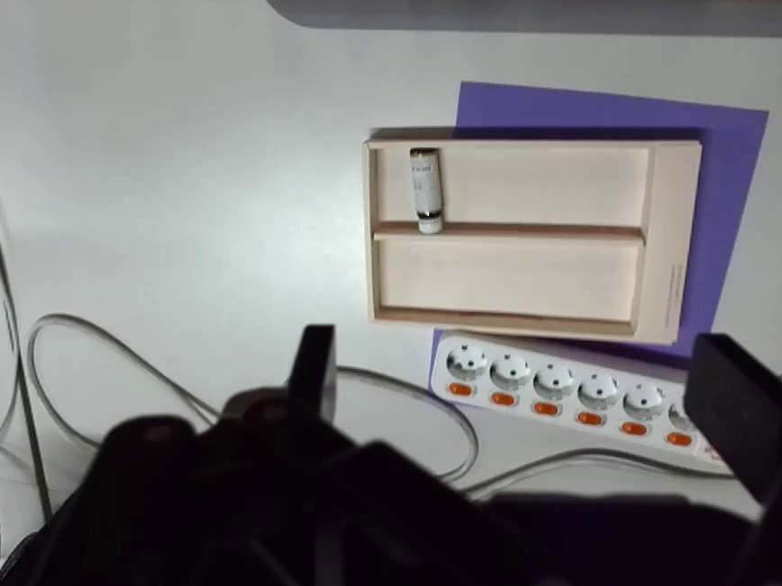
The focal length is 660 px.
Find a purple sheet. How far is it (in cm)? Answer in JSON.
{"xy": [724, 185], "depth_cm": 57.6}
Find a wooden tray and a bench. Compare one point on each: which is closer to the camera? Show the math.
Wooden tray: at (672, 240), depth ≈ 58.6 cm
Bench: at (172, 178), depth ≈ 66.2 cm
Compare the depths: 58.6 < 66.2
Closer to the camera: wooden tray
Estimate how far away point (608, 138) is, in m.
0.579
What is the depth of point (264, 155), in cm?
63.7
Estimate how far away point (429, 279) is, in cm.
64.6
